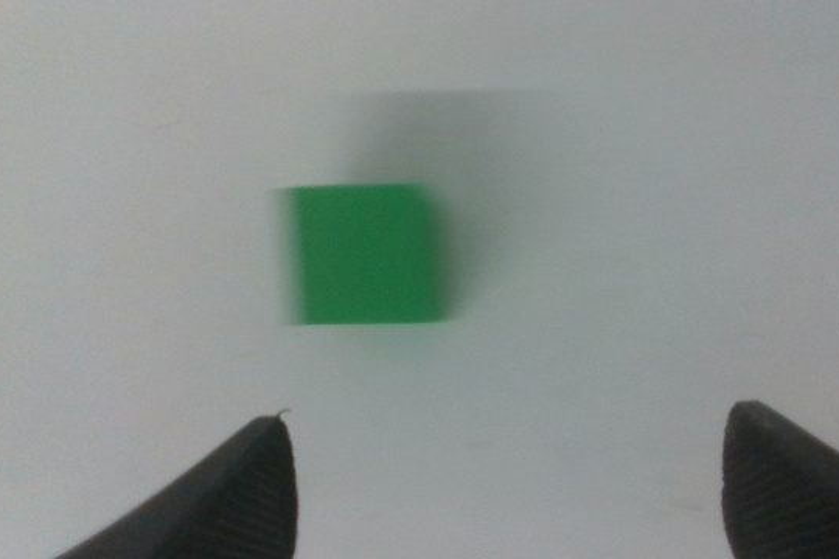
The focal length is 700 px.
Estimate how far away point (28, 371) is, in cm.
31.1
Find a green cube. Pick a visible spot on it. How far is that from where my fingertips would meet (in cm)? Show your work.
Where the fingertips would meet: pixel (517, 451), depth ≈ 11.9 cm
Green cube: pixel (367, 253), depth ≈ 24.0 cm
Ahead = object depth - fingertip depth = 24.0 - 11.9 = 12.1 cm
Right of the fingertips ≈ -4.8 cm
Down from the fingertips ≈ -3.9 cm
Straight-line distance = √(ahead² + right² + down²) = √(12.1² + (-4.8)² + (-3.9)²) = 13.6 cm
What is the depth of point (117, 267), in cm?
30.7
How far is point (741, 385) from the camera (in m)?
0.276
